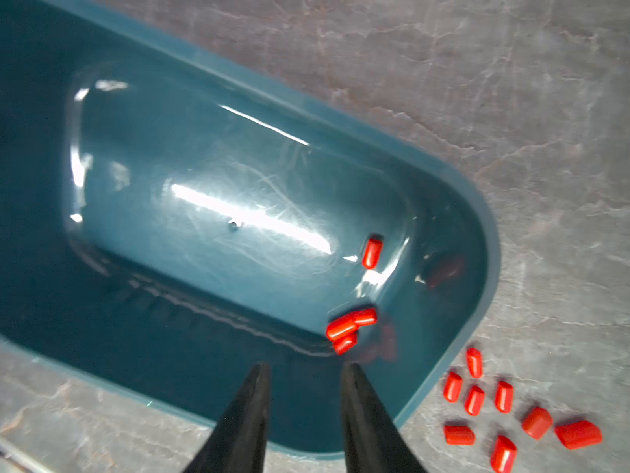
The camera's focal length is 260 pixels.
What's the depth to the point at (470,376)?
Its depth is about 0.196m.

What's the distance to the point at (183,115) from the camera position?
About 0.178m.

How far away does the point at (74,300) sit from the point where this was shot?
The point at (74,300) sits about 0.176m away.

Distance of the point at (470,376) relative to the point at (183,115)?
Best guess: 0.265m.

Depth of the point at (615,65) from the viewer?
0.164m, roughly.

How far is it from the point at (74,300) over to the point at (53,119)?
Around 0.116m, point to point.

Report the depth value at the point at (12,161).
0.156m, roughly.

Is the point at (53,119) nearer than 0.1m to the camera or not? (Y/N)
N

